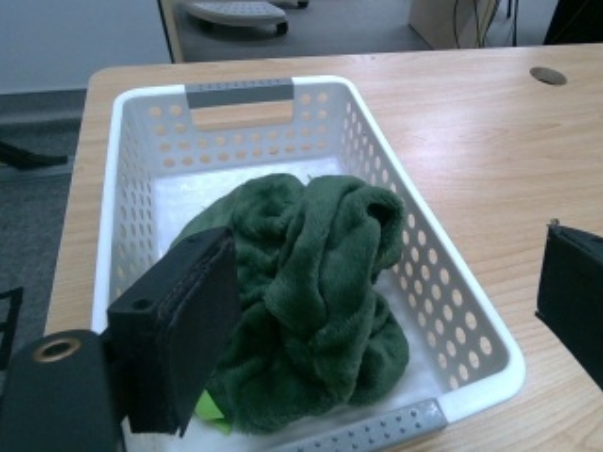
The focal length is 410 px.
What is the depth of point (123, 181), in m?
0.242
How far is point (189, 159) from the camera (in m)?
0.329
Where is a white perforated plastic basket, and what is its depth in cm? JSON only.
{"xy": [183, 155], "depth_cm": 32.5}
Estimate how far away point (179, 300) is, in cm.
7.1
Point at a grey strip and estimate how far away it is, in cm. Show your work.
Location: (210, 95)
Edges: (187, 97), (292, 87)
Size in the image = sqrt((292 - 187)^2 + (97 - 87)^2) = 105 px
Physical size: about 7.8 cm
Distance from the camera = focal length * physical size / size in the image = 410 * 7.8 / 105 = 30.5 cm
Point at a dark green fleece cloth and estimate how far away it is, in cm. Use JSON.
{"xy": [315, 356], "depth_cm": 17.9}
